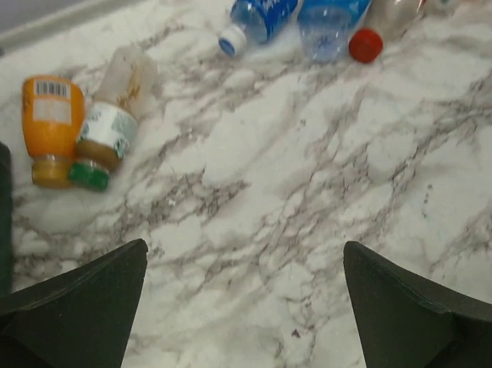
The gap between the jaw tips and the blue-capped bottle @ x=257, y=19 is about fourteen inches.
For the fingertips to be even with the orange bottle @ x=54, y=101, the arm must advance nine inches.
The side offset from the fingertips to the orange bottle @ x=54, y=101 works out to eight inches left.
